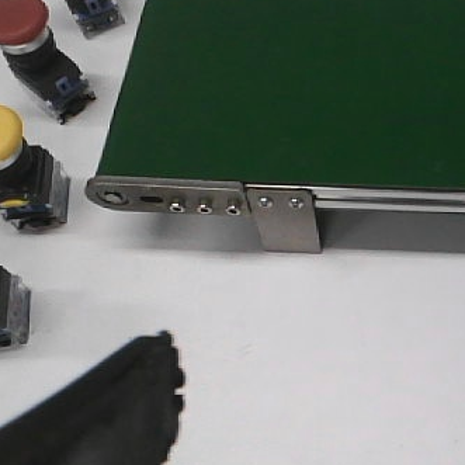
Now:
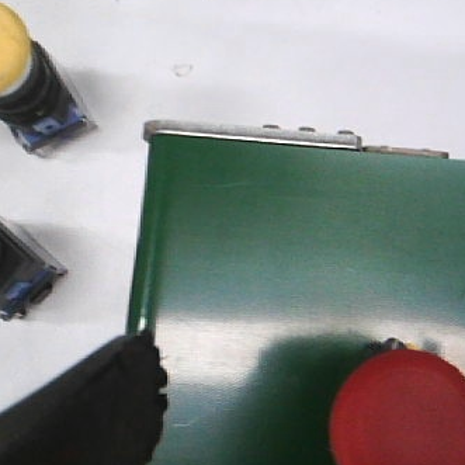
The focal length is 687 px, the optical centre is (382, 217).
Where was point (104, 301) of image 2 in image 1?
hidden
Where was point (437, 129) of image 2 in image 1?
hidden
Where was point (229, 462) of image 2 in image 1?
[186, 124]
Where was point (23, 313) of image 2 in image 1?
[66, 120]
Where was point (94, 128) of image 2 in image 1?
[123, 23]
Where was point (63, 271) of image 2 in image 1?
[95, 95]
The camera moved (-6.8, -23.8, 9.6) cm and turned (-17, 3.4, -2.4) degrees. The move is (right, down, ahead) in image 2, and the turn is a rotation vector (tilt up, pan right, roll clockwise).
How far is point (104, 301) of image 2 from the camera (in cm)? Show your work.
In image 1: hidden, so can't triangulate
Estimated depth ≈ 30.4 cm
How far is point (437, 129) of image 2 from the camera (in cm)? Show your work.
In image 1: hidden, so can't triangulate
Estimated depth ≈ 32.9 cm
